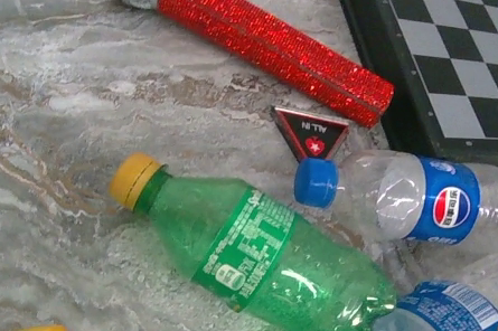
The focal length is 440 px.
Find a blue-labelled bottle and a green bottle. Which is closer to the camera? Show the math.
Blue-labelled bottle: at (394, 195), depth: about 26.4 cm
Green bottle: at (232, 239), depth: about 21.2 cm
Compare the depths: 21.2 < 26.4
Answer: green bottle
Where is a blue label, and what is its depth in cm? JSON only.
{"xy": [456, 311], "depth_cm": 23.2}
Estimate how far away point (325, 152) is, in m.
0.32
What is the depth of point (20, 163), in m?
0.25
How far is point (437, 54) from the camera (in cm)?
36.8
